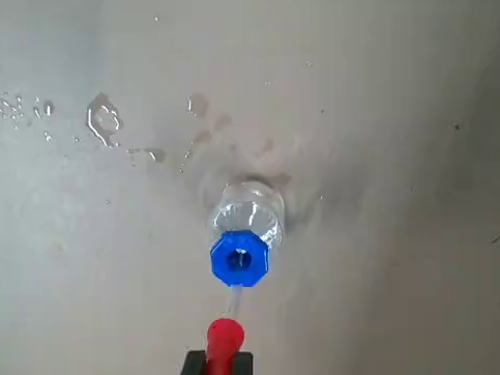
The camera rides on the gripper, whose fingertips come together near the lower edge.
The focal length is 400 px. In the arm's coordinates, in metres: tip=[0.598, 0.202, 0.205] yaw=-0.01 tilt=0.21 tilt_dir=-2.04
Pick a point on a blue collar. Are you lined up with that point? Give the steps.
Blue collar: at (238, 258)
Where the gripper would land: (244, 275)
Gap right in the picture ~ -0.004 m
Gap up in the picture ~ 0.008 m
Picture right, in the arm's axes = (cos(yaw), sin(yaw)) = (cos(-0.01), sin(-0.01)) = (1.000, -0.010)
Picture up, in the arm's axes = (-sin(yaw), cos(yaw)) = (0.010, 1.000)
Move = gap right * picture right + gap up * picture up = -0.004 * (1.000, -0.010) + 0.008 * (0.010, 1.000) = (-0.004, 0.008) m
Target = tip + move = (0.598, 0.202) + (-0.004, 0.008) = (0.594, 0.210) m
Distance to move = sqrt((-0.004)**2 + 0.008**2) = 0.009 m
Lined up (within 0.02 m)? 0.009 < 0.02, so yes
